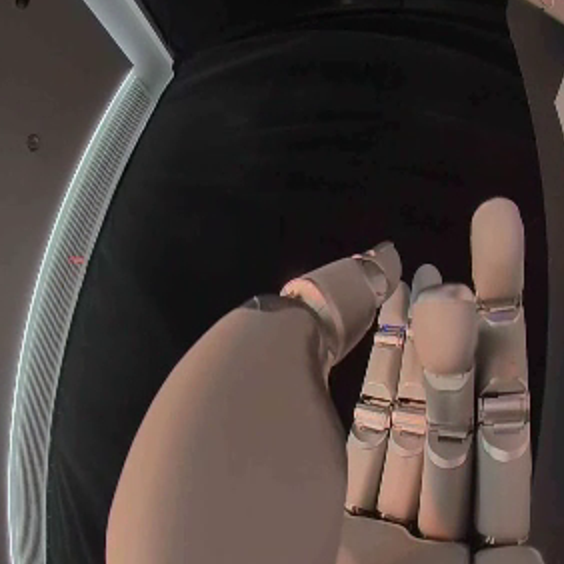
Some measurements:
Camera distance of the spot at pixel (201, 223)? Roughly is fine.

Approximately 912 millimetres

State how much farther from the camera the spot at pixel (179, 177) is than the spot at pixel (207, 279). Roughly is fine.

Approximately 222 millimetres

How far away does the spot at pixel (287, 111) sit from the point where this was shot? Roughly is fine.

Approximately 930 millimetres

